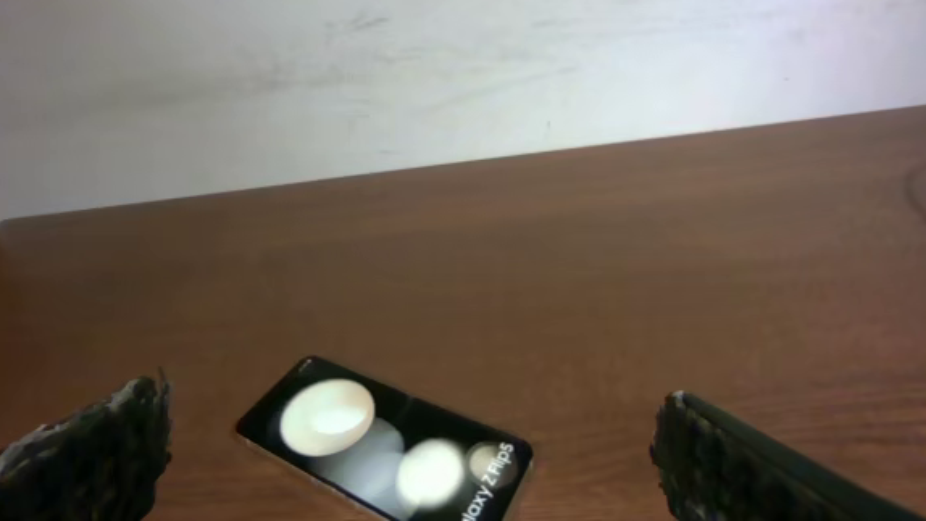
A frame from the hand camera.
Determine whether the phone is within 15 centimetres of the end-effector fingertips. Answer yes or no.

no

